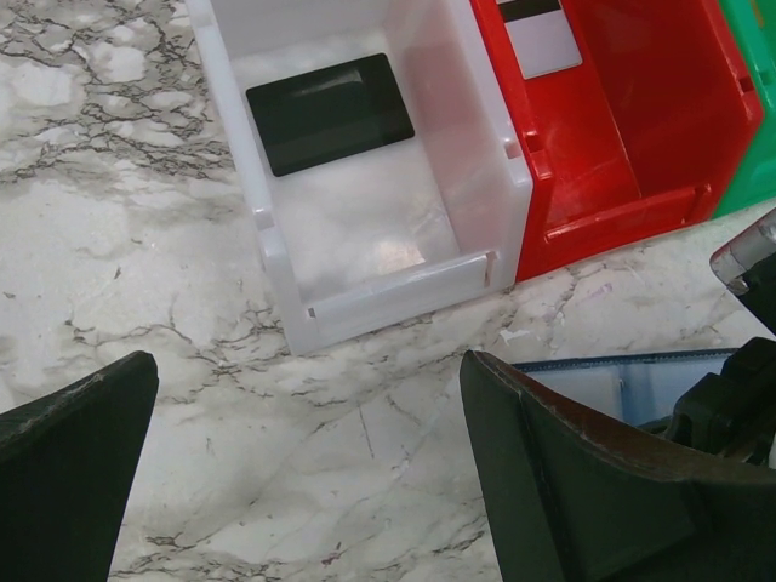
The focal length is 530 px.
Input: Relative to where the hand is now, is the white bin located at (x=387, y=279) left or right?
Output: Right, that's it.
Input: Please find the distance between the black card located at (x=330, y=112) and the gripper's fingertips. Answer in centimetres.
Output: Around 19.2 centimetres to the black card located at (x=330, y=112).
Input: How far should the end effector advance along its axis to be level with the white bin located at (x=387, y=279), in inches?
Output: Still 3.3 inches.
